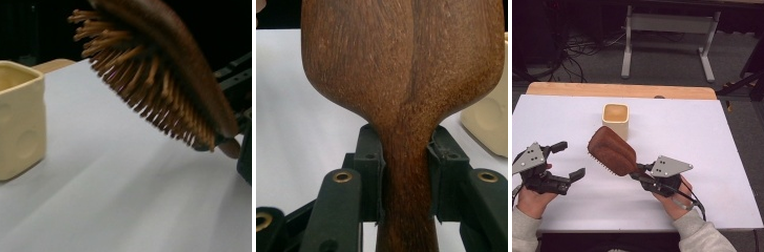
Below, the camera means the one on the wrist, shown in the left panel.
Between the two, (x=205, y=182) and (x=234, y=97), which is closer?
(x=234, y=97)

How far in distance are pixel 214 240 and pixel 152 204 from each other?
0.068 meters

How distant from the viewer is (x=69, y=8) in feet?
4.099

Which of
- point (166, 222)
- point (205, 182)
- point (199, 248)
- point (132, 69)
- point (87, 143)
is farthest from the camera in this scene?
point (87, 143)

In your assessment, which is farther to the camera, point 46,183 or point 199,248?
point 46,183

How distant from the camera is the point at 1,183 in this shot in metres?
0.273

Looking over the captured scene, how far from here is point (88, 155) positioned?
0.340 metres

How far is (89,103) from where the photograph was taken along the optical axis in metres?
0.471

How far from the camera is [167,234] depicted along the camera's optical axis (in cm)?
25.2

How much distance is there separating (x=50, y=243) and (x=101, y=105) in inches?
11.15

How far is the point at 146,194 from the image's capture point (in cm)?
29.4

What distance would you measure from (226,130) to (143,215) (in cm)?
13.2

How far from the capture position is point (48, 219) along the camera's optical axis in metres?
0.245

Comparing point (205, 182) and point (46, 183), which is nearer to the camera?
point (46, 183)

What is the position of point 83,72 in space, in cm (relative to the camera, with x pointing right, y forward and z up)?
(-10.2, 60.2, 12.6)

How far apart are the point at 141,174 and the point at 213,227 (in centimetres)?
9.7

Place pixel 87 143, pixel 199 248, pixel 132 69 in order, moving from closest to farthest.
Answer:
pixel 132 69 < pixel 199 248 < pixel 87 143

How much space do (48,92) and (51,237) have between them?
31.9 cm

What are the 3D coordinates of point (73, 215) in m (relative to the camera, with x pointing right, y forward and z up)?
(-0.053, 0.253, -0.091)

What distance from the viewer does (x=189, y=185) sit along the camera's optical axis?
318mm

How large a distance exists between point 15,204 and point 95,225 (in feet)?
0.281

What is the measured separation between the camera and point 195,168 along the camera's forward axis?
0.347 metres

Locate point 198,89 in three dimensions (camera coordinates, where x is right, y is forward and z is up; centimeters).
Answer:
(4.2, 15.7, 2.1)
